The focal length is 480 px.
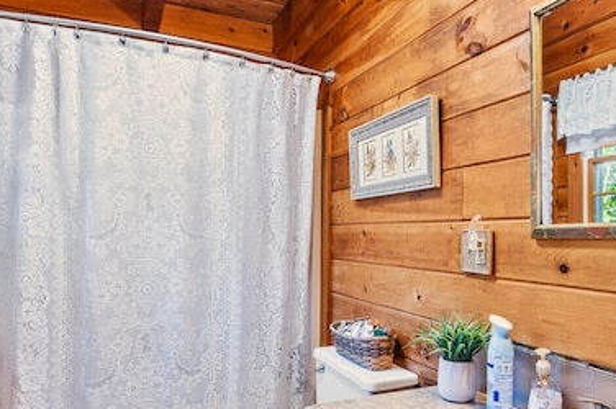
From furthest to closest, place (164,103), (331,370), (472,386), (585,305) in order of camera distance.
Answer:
(164,103), (331,370), (472,386), (585,305)

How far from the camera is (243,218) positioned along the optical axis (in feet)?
7.31

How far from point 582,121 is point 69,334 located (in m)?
1.96

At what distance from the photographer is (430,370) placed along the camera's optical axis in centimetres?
150

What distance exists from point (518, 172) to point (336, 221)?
4.05 feet

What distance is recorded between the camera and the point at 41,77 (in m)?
2.02

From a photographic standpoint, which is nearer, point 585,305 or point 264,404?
point 585,305

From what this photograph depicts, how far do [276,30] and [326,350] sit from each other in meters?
2.08

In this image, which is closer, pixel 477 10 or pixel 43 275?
pixel 477 10

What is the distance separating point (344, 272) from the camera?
7.28ft

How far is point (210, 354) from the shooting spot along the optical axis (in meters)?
2.14

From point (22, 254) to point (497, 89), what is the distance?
178cm

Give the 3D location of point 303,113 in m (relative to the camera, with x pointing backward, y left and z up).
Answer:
(-2.39, 0.01, 0.43)

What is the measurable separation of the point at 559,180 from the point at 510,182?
159mm

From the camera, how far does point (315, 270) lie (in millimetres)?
2368

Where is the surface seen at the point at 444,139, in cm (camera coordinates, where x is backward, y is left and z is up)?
(-150, -44, 20)

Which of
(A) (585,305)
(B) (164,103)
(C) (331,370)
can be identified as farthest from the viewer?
(B) (164,103)

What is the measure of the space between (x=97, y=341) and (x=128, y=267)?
1.05ft

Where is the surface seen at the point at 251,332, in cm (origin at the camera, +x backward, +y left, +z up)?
(-221, 25, -60)

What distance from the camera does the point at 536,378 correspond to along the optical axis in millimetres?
1060

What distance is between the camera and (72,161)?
2032 mm

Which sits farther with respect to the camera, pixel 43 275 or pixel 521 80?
pixel 43 275

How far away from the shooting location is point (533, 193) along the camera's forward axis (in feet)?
3.69
